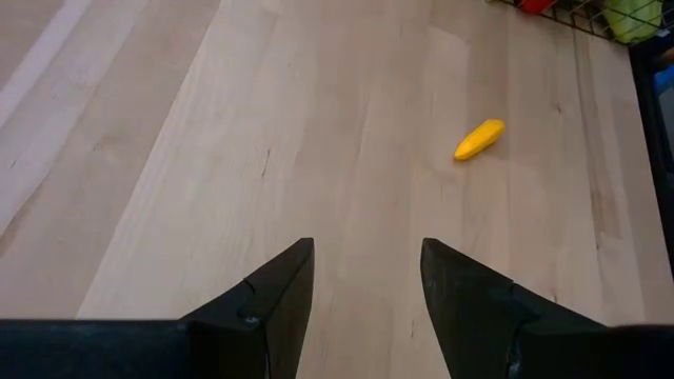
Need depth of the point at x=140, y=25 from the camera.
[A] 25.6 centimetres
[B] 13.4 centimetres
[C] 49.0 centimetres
[A] 25.6 centimetres
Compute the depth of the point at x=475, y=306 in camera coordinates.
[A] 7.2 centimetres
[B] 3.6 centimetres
[A] 7.2 centimetres
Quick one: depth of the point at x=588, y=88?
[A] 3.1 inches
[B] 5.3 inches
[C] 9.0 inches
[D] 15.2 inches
[D] 15.2 inches
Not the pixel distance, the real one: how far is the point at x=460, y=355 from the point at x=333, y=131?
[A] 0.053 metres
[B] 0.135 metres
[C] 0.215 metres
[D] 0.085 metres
[C] 0.215 metres
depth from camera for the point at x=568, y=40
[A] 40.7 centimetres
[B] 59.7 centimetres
[A] 40.7 centimetres
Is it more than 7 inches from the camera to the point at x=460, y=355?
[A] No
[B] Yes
[A] No
